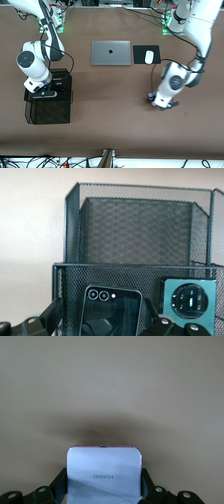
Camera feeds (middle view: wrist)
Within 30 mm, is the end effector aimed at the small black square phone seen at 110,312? yes
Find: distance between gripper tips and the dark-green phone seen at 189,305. 0.109 m
